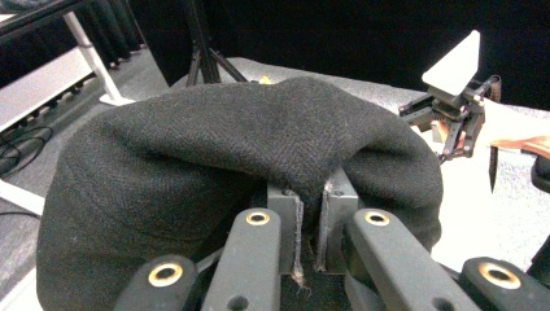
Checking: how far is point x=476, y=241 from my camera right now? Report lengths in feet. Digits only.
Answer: 1.3
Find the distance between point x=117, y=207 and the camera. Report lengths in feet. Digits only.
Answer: 0.3
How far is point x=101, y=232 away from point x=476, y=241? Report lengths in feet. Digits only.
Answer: 1.6
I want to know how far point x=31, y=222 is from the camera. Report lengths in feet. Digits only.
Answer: 4.0
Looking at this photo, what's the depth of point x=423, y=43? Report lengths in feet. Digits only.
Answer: 4.1
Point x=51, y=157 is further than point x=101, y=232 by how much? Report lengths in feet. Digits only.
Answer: 4.6
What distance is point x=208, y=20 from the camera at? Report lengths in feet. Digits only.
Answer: 5.3
